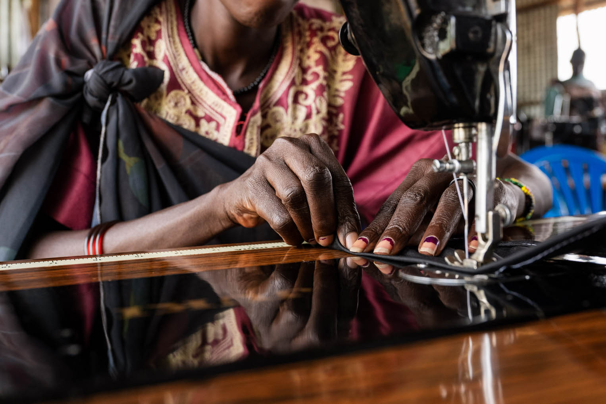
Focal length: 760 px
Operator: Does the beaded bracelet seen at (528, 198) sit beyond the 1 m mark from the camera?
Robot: No
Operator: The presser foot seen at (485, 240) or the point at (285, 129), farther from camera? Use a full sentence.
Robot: Between the point at (285, 129) and the presser foot seen at (485, 240), the one that lies farther from the camera is the point at (285, 129).
